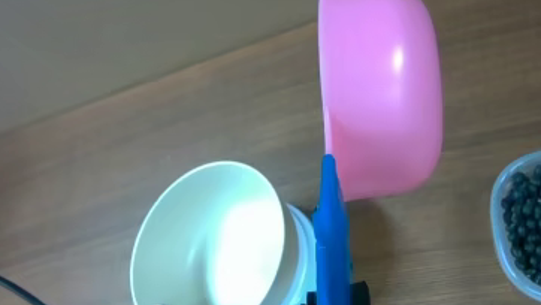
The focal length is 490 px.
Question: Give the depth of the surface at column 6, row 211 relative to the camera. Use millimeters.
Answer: approx. 825 mm

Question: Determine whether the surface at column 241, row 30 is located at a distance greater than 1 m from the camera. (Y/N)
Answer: N

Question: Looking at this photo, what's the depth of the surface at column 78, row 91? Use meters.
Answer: approx. 0.820 m

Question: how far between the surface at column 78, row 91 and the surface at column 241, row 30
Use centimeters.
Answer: approx. 30.7 cm

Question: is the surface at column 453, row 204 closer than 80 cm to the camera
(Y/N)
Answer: Y

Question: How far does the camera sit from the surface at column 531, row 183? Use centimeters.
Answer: approx. 34.6 cm

